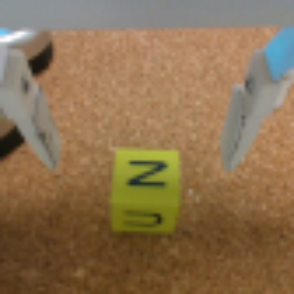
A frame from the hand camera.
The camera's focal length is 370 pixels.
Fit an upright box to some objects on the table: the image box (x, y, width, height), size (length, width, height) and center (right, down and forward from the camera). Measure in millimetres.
yellow letter cube: [112, 150, 66, 84]; [34, 33, 34]; [-1, 26, 204] mm

